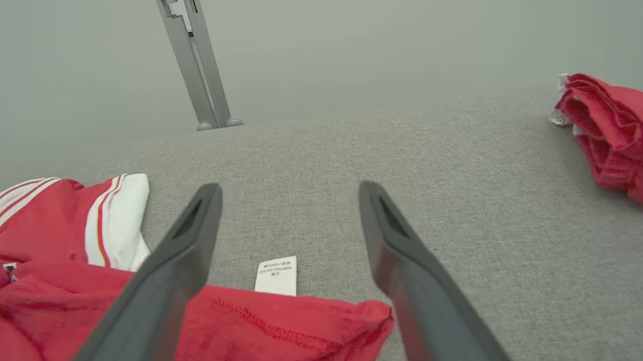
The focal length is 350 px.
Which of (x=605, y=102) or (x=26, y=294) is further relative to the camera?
(x=605, y=102)

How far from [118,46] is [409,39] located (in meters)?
0.580

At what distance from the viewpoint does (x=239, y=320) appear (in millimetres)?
175

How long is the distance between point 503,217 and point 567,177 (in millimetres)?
77

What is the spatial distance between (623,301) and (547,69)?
0.689 m

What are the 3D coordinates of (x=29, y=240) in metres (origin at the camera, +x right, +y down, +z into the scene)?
(-0.234, 0.049, 0.248)

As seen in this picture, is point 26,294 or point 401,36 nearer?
point 26,294

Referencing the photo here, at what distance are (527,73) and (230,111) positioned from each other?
0.626 m

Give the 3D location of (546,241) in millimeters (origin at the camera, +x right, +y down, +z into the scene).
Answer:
(143, 39, 239)

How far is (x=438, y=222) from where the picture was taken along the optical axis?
25.7 centimetres

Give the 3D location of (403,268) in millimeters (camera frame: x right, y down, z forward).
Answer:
(18, 20, 82)

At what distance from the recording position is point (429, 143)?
0.346 metres

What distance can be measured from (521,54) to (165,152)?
70.5 centimetres

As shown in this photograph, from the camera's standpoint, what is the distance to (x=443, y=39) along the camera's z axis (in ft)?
2.259

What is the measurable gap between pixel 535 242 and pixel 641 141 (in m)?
0.089

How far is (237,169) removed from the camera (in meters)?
0.336

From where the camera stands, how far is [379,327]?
7.50 inches

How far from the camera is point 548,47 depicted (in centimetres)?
72.2

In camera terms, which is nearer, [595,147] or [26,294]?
[26,294]

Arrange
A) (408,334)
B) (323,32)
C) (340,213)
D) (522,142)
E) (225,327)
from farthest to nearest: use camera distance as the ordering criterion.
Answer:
(323,32)
(522,142)
(340,213)
(225,327)
(408,334)

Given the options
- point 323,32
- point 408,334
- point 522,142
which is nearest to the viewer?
point 408,334

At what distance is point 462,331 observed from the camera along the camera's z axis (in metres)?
0.068

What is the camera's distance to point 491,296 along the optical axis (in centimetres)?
21.0
